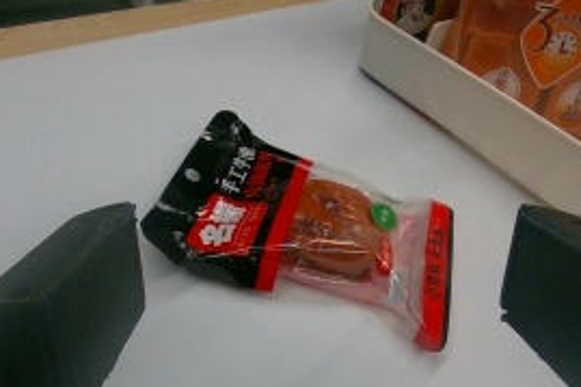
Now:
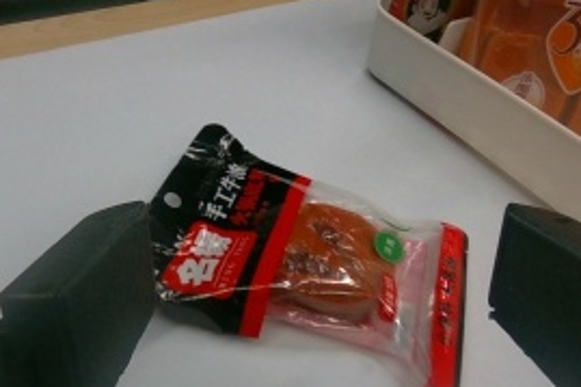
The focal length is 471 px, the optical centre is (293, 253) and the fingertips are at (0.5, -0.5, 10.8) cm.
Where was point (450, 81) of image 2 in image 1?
[436, 76]
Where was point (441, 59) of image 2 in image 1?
[428, 57]
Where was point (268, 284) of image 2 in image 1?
[281, 244]
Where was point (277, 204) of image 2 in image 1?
[284, 180]
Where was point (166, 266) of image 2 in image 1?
[189, 230]
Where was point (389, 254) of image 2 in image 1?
[385, 222]
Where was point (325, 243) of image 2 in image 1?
[328, 211]
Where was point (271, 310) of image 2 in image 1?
[282, 268]
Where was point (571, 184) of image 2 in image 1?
[545, 166]
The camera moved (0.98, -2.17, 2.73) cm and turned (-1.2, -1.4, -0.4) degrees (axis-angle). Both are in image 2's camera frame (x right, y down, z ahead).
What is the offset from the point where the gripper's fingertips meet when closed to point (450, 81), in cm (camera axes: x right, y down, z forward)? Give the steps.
In image 1: (436, 76)
Lens distortion: small
With the camera's turn undone = (436, 76) rotated by (1.2, 1.4, 0.4) degrees = (451, 64)
Disparity in y = 64 - 81 = -17 px
Pixels from centre = 64 - 253 = -189 px
Depth = (focal length * move down - pixels from centre * move ahead) / disparity = (471 * (-2.17) - (-189) * 2.73) / (-17) = (-1022.07 - (-515.97)) / (-17) = -506.1 / (-17) = 29.8 cm
Right of the camera = (x - centre x) * depth / focal length = (450 - 293) * 29.8 / 471 = 9.9 cm
Down from the camera = (y - centre y) * depth / focal length = (81 - 253) * 29.8 / 471 = -10.9 cm
From the fingertips = (right, down, depth) - fingertips = (9.9, -10.9, 29.8) - (0.5, -0.5, 10.8) = (9.4, -10.4, 19.0) cm
Between the fingers? no
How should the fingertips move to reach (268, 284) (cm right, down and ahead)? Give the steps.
In image 1: (281, 244)
Lens distortion: small
With the camera's turn undone = (281, 244) rotated by (1.2, 1.4, 0.4) degrees = (293, 234)
Disparity in y = 234 - 284 = -50 px
Pixels from centre = 234 - 253 = -19 px
Depth = (focal length * move down - pixels from centre * move ahead) / disparity = (471 * (-2.17) - (-19) * 2.73) / (-50) = (-1022.07 - (-51.87)) / (-50) = -970.2 / (-50) = 19.4 cm
Right of the camera = (x - centre x) * depth / focal length = (268 - 293) * 19.4 / 471 = -1.0 cm
Down from the camera = (y - centre y) * depth / focal length = (284 - 253) * 19.4 / 471 = 1.3 cm
From the fingertips = (right, down, depth) - fingertips = (-1.0, 1.3, 19.4) - (0.5, -0.5, 10.8) = (-1.5, 1.8, 8.6) cm
Between the fingers? no
